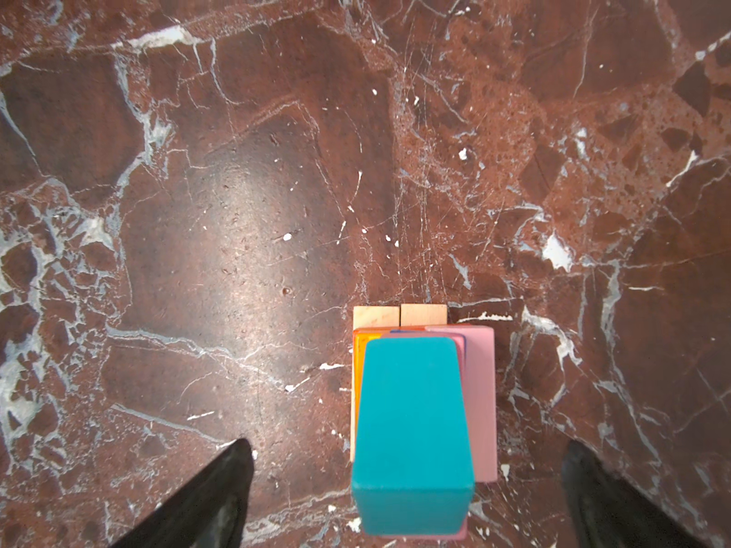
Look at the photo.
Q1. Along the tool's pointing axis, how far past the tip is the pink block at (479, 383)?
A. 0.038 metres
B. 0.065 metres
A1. A

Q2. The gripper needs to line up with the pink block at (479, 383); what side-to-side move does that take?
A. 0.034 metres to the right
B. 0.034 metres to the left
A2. A

